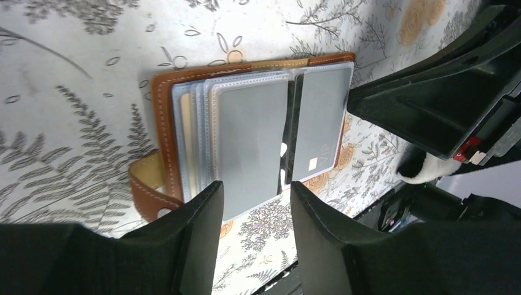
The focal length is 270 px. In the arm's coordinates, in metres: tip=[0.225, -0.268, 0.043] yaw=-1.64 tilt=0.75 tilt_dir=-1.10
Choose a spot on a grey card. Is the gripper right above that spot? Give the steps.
Grey card: pixel (324, 84)
Spot straight below the gripper: (234, 165)
Offset right in the image ≈ 0.079 m
Offset up in the image ≈ 0.038 m
Image right, in the arm's axes = (cos(yaw), sin(yaw)) = (cos(-1.64), sin(-1.64)) = (-0.069, -0.998)
Image up, in the arm's axes = (-sin(yaw), cos(yaw)) = (0.998, -0.069)
Move = offset right × image right + offset up × image up = 0.079 × (-0.069, -0.998) + 0.038 × (0.998, -0.069) = (0.032, -0.081) m
Target = tip + move = (0.225, -0.268) + (0.032, -0.081) = (0.257, -0.349) m
Distance to move = √(0.032² + (-0.081)²) = 0.087 m
Lined up (within 0.02 m)? 0.087 ≥ 0.02, so no
